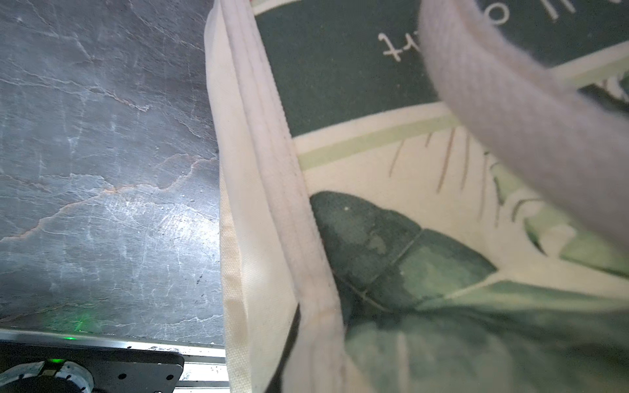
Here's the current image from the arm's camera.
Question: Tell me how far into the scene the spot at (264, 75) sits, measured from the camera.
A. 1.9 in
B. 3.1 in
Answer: B. 3.1 in

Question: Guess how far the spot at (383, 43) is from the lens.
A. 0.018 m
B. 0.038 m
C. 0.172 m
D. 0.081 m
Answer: D. 0.081 m

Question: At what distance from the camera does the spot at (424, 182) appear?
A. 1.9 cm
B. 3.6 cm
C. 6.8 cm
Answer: C. 6.8 cm

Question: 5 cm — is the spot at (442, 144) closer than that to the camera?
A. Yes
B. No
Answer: B. No

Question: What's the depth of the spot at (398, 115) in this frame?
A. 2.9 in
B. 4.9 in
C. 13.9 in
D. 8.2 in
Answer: A. 2.9 in

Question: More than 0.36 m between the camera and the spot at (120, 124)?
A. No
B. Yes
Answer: A. No

